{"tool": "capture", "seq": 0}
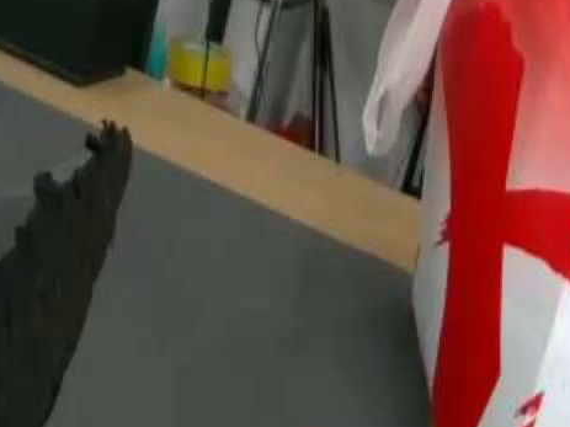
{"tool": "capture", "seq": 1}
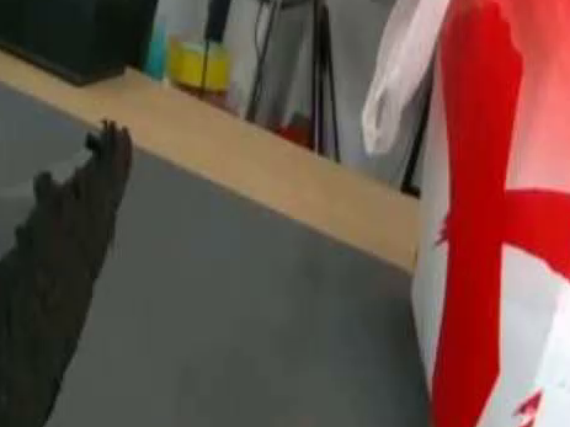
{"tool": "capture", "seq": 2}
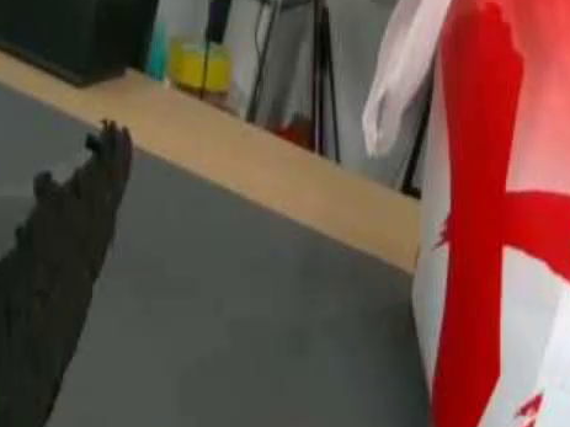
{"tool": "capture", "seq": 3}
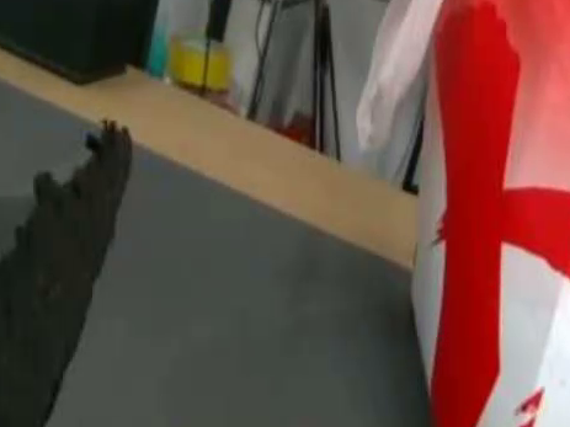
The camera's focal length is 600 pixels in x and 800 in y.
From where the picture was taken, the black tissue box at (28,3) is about 72.1 cm away.
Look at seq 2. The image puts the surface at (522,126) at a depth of 29.3 cm.
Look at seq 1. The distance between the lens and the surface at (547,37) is 28.2 cm.
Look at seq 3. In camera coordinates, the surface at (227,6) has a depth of 154.8 cm.
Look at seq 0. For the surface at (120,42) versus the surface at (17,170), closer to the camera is the surface at (17,170).
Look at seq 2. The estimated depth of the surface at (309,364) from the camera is 45.3 cm.
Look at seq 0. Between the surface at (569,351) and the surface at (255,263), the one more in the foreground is the surface at (569,351).
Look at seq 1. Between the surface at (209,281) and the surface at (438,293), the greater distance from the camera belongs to the surface at (209,281).
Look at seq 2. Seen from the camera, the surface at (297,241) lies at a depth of 59.8 cm.
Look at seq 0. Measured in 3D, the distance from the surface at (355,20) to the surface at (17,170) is 252.0 cm.
